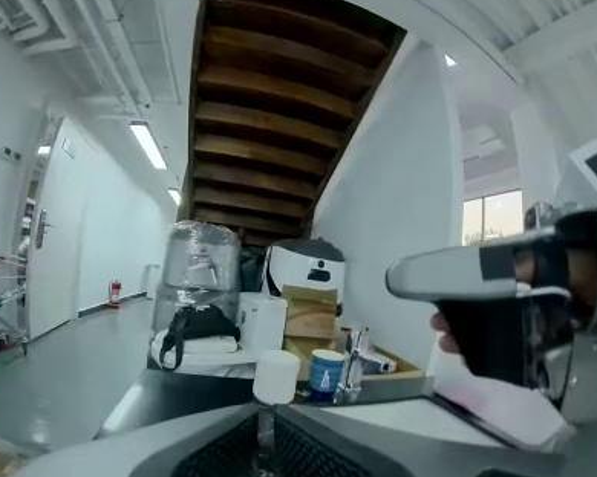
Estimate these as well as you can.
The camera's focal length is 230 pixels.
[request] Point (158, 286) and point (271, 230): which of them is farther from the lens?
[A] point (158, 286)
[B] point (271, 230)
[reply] [B]
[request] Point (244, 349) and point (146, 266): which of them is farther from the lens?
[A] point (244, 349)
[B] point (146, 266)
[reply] [B]
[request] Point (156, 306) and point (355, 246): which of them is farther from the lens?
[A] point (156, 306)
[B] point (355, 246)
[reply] [B]
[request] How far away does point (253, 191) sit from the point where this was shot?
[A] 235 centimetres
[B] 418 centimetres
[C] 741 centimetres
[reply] [A]
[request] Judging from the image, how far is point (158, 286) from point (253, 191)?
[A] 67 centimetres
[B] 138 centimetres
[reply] [B]
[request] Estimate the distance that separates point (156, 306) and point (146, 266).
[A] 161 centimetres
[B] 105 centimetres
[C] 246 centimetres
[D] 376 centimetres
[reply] [D]
